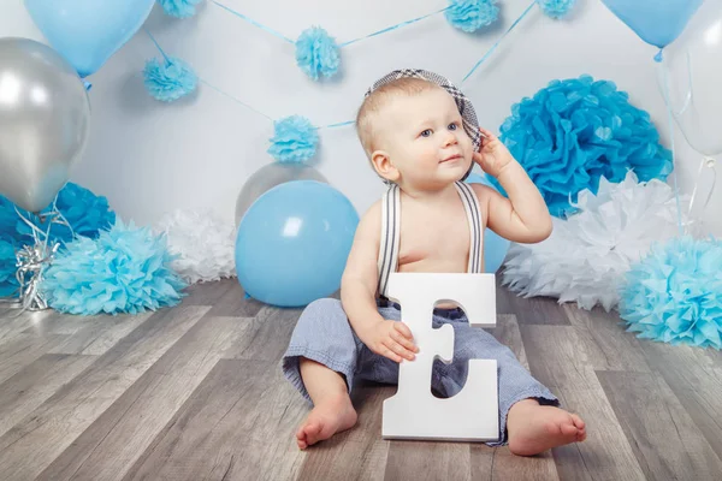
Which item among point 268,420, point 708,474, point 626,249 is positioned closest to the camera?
point 708,474

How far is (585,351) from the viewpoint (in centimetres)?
180

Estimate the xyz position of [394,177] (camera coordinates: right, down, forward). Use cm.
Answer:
(6, -11, 152)

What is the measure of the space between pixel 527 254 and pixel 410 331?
105 centimetres

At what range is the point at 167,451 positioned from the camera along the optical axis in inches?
51.8

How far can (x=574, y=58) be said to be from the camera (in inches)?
102

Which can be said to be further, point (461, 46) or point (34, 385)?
point (461, 46)

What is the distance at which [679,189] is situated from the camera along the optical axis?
2.50 metres

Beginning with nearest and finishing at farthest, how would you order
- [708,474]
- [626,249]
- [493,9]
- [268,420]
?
[708,474] → [268,420] → [626,249] → [493,9]

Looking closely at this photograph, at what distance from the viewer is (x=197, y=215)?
266cm

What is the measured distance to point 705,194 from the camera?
7.80 feet

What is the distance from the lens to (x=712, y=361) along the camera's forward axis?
5.68ft

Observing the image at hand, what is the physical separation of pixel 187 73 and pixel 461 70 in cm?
87

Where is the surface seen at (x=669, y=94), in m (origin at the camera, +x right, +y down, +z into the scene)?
(0.71, -0.34, 1.94)

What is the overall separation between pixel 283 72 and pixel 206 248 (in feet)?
2.06

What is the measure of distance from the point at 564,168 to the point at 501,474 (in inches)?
51.2

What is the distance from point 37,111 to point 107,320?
53 cm

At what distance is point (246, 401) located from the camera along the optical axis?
5.02ft

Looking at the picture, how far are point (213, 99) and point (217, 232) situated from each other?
0.47m

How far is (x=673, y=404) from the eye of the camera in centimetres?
149

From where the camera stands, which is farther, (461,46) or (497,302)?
(461,46)

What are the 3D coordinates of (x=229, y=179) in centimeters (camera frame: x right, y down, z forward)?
(-44, -20, 282)

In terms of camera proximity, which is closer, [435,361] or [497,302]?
[435,361]
